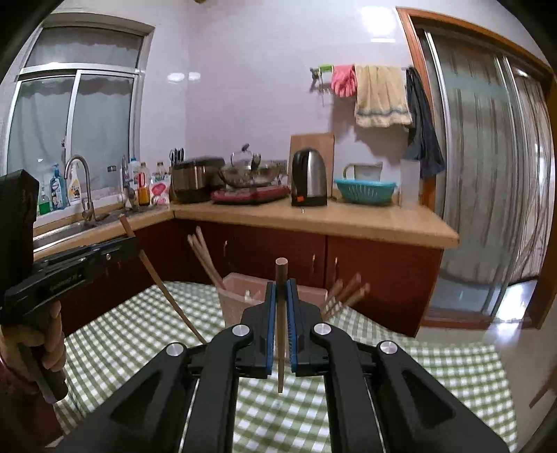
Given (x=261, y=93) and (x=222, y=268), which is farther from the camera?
(x=261, y=93)

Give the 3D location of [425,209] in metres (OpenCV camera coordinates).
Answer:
(0.667, -0.114, 0.811)

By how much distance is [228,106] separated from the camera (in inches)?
50.92

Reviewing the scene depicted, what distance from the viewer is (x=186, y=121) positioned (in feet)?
4.915

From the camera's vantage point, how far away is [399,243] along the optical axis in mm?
548

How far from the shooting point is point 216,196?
951 millimetres

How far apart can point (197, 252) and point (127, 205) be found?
1.137 meters

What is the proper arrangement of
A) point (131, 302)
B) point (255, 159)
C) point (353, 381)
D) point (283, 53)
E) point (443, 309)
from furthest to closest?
point (443, 309)
point (283, 53)
point (255, 159)
point (131, 302)
point (353, 381)

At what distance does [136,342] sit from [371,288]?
0.685 meters

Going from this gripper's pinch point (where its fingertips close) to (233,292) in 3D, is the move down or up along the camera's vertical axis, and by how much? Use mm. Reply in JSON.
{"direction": "down", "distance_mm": 77}

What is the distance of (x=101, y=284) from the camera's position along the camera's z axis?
23.87 inches

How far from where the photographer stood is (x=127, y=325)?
0.412 meters

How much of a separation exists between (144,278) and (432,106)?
1.632 metres

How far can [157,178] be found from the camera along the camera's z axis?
3.689ft

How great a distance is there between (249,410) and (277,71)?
5.094 feet

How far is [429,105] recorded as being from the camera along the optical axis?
2.356 ft

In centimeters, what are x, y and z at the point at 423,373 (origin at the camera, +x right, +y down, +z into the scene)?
(4.7, 4.5, 4.7)

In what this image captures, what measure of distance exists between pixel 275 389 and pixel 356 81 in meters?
1.234

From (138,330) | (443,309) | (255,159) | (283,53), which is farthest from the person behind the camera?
(443,309)

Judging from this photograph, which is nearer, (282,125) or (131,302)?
(131,302)

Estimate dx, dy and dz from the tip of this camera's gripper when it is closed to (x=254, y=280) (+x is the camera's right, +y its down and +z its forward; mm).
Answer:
(-49, 48, 262)

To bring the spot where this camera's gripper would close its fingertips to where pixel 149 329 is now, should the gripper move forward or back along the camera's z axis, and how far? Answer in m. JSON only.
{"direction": "forward", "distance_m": 0.289}

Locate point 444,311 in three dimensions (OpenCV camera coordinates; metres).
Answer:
(1.247, 0.577, 1.187)

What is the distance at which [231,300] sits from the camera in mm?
343

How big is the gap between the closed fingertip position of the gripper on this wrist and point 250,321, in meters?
0.044

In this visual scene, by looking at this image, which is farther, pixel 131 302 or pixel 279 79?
pixel 279 79

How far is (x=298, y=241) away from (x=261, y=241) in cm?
13.8
